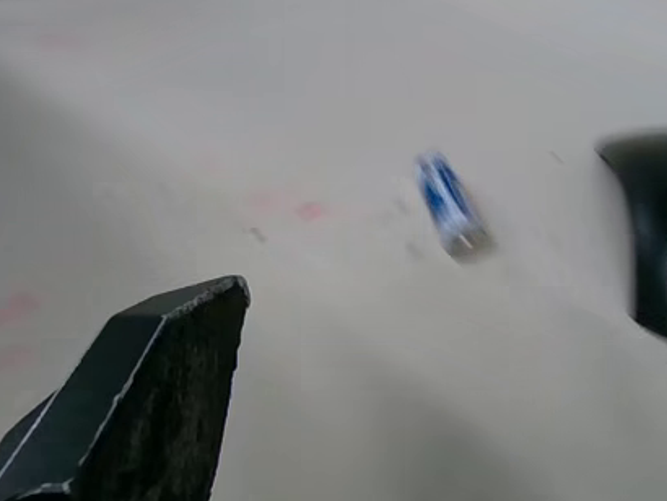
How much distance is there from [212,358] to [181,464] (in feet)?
0.055

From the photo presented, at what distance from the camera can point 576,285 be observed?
18.8cm

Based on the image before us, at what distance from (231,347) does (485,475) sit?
0.231 feet

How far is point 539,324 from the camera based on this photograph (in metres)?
0.176

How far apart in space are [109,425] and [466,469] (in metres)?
0.097

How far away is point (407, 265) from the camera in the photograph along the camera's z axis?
7.82 inches

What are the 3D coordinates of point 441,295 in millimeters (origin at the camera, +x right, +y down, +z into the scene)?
(32, 13, 188)

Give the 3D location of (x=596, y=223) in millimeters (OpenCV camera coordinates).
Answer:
(90, -9, 210)

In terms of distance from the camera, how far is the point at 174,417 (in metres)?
0.074

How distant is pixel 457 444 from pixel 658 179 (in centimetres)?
10.8

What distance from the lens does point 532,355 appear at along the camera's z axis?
0.166m

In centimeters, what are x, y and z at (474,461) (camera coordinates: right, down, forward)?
(3.2, 4.7, 14.0)

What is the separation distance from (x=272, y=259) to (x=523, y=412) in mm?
94

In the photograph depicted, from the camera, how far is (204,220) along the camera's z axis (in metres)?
0.225

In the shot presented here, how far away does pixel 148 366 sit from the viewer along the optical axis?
0.226 feet

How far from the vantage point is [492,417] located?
5.90 inches

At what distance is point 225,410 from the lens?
3.69 inches
